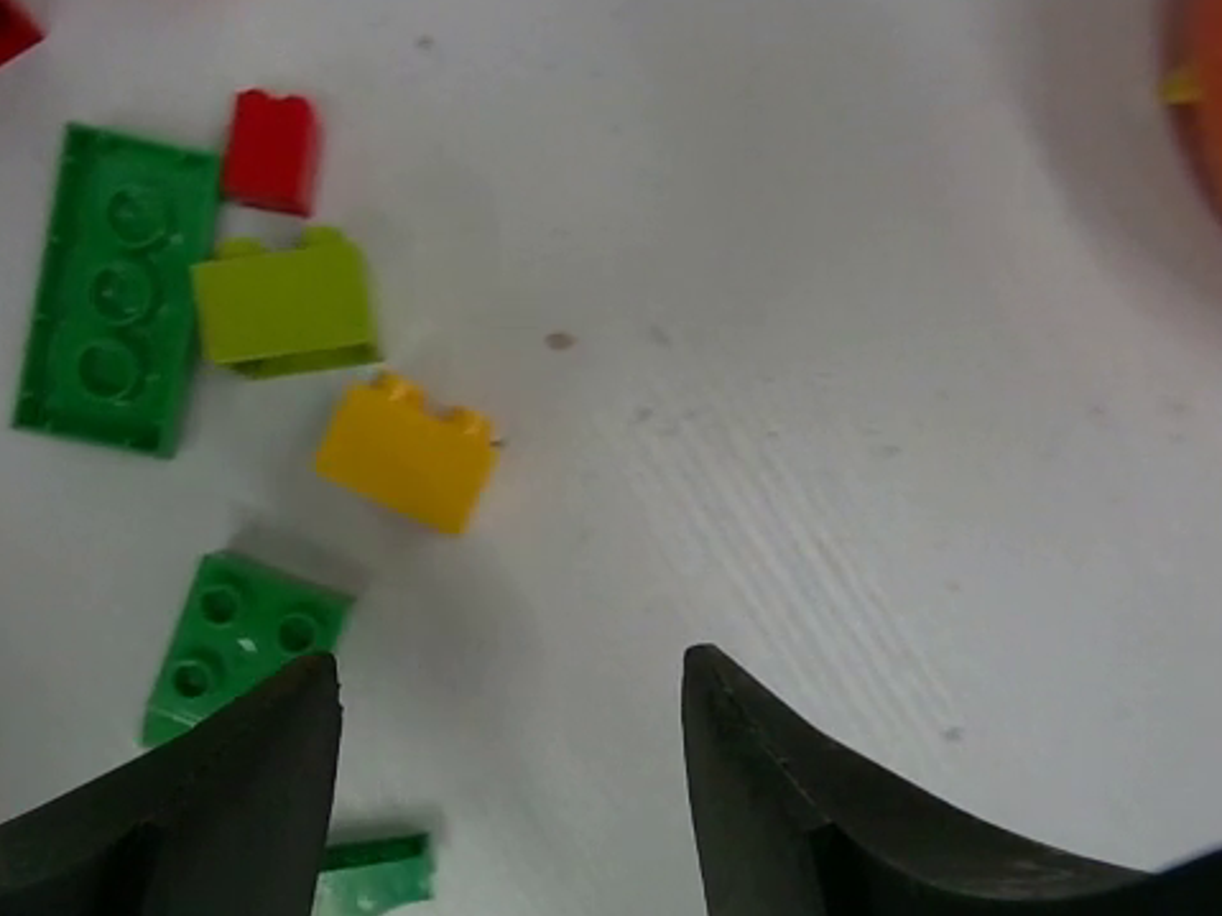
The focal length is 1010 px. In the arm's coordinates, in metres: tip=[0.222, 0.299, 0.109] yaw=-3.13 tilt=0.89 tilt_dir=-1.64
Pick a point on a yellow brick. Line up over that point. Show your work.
Yellow brick: pixel (414, 458)
Where the gripper would land: (491, 631)
Error right in the image ≈ -0.016 m
Error up in the image ≈ 0.036 m
Image right, in the arm's axes = (cos(yaw), sin(yaw)) = (cos(-3.13), sin(-3.13)) = (-1.000, -0.012)
Image up, in the arm's axes = (-sin(yaw), cos(yaw)) = (0.012, -1.000)
Move = error right × image right + error up × image up = -0.016 × (-1.000, -0.012) + 0.036 × (0.012, -1.000) = (0.016, -0.036) m
New position = tip + move = (0.222, 0.299) + (0.016, -0.036) = (0.238, 0.263) m
Length of the move = √(0.016² + (-0.036)²) = 0.039 m
Lined up to begin with (within 0.02 m)? 0.039 ≥ 0.02, so no
